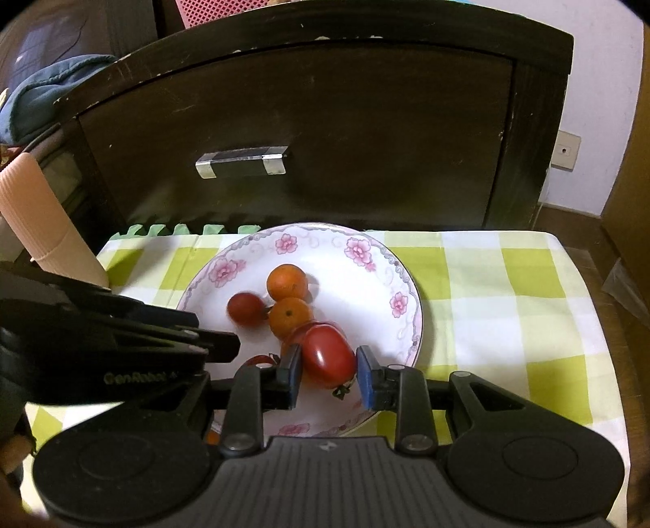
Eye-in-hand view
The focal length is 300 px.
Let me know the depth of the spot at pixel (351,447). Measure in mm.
55
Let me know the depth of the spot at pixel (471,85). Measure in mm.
166
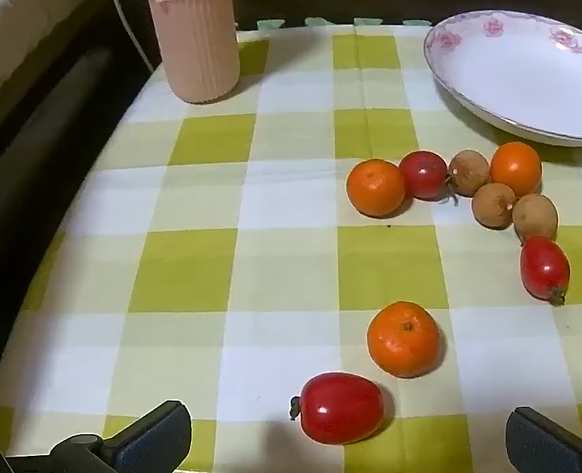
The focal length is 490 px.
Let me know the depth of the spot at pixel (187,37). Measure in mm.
315
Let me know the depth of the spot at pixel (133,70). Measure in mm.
407
